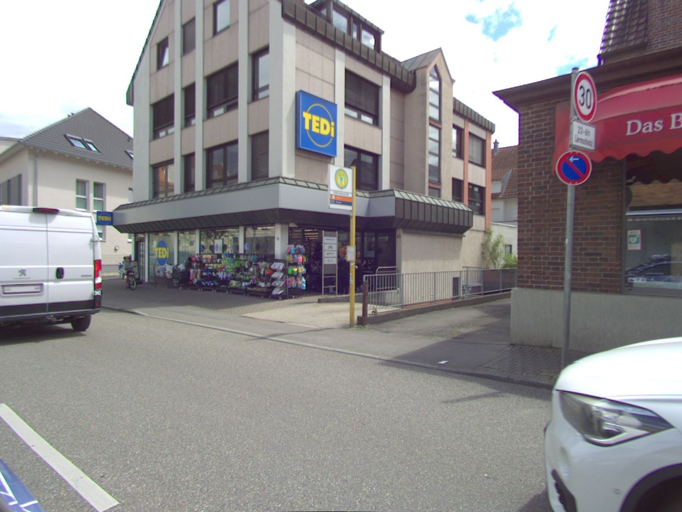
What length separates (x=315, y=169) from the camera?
1616 centimetres

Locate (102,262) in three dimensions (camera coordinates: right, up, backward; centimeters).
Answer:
(-467, -12, -821)

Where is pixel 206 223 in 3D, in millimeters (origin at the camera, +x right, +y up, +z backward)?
(-5323, 1233, -16648)

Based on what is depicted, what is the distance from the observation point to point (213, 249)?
719 inches

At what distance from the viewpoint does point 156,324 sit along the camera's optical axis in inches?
414

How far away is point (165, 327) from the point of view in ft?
32.7

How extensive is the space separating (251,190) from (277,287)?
10.7 ft

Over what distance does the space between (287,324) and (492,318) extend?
5118mm

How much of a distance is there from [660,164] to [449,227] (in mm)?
13570

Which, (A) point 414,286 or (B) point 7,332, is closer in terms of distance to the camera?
(B) point 7,332

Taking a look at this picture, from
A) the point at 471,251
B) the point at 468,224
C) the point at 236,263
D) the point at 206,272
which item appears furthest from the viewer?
the point at 471,251

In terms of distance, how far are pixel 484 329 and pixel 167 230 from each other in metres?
14.8

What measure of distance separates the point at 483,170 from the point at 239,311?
826 inches

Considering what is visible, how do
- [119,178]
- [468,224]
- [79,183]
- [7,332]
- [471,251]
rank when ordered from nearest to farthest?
1. [7,332]
2. [468,224]
3. [471,251]
4. [79,183]
5. [119,178]

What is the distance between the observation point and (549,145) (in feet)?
22.6

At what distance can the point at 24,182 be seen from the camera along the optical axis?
26.9 m

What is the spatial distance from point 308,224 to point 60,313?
8.53m

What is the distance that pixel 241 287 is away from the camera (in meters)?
15.4

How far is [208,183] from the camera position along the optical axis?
18386mm

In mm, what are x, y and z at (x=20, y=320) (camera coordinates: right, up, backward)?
(-5473, -1065, -7154)

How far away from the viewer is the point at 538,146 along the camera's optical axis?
694cm

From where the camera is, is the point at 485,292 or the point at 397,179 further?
the point at 397,179

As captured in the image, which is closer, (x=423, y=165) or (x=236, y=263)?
(x=236, y=263)
